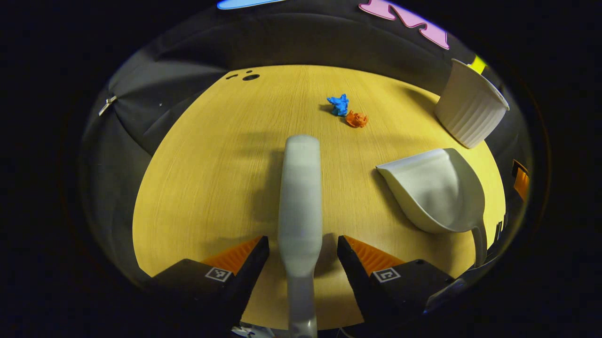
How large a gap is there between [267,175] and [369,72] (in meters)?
0.565

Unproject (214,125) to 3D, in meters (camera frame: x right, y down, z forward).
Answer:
(-0.168, -0.105, 0.246)

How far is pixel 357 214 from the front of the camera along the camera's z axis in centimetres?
16.6

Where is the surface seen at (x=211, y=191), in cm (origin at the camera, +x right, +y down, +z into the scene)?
(-12.2, 3.0, 17.9)

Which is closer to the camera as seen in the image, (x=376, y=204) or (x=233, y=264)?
(x=233, y=264)

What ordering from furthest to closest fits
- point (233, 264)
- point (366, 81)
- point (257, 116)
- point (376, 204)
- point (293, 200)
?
point (366, 81) → point (257, 116) → point (376, 204) → point (293, 200) → point (233, 264)

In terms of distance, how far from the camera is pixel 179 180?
0.609 ft

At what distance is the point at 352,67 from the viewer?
404mm

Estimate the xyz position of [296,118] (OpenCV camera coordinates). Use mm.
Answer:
(-8, -108, 247)

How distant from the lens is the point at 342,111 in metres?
0.240

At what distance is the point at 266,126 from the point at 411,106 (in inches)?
15.23

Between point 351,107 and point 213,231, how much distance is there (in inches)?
13.33

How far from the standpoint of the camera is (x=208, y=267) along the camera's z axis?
65 mm

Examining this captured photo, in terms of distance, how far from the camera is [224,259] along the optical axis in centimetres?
8.7

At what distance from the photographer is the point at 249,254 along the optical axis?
4.00 inches

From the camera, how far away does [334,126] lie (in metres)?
0.238

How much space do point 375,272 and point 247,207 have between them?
15.4 centimetres

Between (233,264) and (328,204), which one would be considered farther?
(328,204)

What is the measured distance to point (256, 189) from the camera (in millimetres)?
182

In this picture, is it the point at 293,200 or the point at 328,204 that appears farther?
the point at 328,204

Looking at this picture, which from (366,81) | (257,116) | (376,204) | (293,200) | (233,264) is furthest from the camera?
(366,81)

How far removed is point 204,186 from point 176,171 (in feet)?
0.271

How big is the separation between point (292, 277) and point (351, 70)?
0.619 meters
